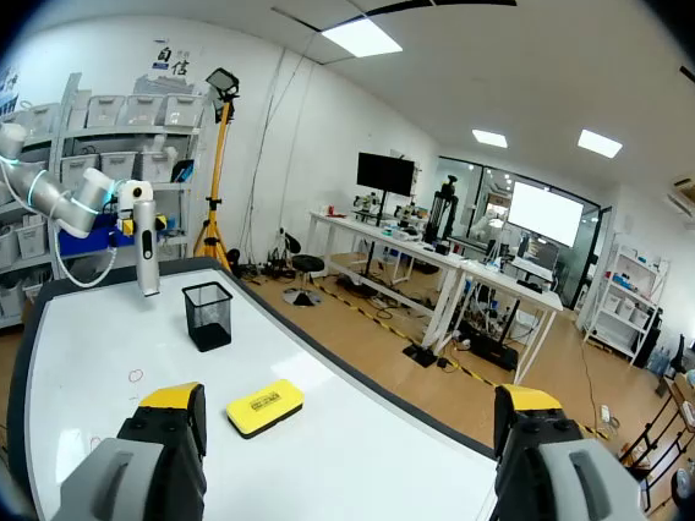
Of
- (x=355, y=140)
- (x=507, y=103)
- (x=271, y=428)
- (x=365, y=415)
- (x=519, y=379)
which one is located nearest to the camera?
(x=271, y=428)

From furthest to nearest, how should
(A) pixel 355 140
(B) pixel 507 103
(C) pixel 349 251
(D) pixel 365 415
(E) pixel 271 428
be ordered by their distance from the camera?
1. (C) pixel 349 251
2. (A) pixel 355 140
3. (B) pixel 507 103
4. (D) pixel 365 415
5. (E) pixel 271 428

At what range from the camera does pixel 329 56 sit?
232.4 centimetres

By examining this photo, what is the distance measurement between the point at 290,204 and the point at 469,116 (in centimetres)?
304.5

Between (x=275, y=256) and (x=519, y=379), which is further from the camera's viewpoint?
(x=275, y=256)

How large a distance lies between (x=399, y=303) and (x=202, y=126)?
8.219 feet

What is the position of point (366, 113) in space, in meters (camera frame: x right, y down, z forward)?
(0.276, -2.222, 3.421)

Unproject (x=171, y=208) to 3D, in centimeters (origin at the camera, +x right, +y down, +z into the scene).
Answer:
(-159.5, -50.0, 192.5)

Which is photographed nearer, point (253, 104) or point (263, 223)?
point (253, 104)

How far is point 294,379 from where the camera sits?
385 millimetres

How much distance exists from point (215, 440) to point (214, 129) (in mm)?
2569

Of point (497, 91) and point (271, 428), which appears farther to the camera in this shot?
point (497, 91)

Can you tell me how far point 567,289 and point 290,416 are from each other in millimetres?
6564

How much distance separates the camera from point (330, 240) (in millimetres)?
2858

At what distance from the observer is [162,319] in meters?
0.437

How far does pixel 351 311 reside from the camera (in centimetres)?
235.8

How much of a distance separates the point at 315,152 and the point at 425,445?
321.1 cm

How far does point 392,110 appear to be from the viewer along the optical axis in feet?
12.542

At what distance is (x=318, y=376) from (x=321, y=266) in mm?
1818

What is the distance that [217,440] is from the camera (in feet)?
0.776

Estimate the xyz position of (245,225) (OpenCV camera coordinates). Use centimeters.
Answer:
(-110.9, -39.0, 264.0)

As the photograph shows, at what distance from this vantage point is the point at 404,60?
85.98 inches

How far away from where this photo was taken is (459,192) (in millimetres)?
5429
